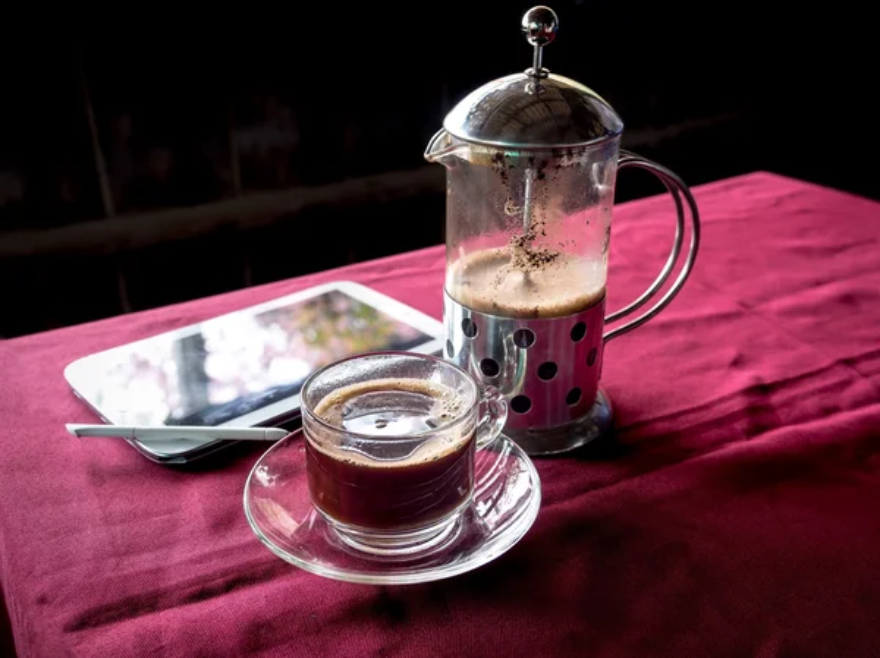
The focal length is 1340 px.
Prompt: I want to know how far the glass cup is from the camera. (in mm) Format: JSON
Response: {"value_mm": 580}

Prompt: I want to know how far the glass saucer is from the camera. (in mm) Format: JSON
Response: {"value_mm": 586}

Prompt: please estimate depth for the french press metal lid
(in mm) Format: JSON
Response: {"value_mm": 627}

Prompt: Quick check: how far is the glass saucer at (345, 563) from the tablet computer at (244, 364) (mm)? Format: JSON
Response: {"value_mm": 185}

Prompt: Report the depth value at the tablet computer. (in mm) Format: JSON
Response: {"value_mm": 737}

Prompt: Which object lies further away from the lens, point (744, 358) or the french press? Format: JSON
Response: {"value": "point (744, 358)"}

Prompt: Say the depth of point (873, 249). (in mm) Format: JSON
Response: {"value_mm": 927}

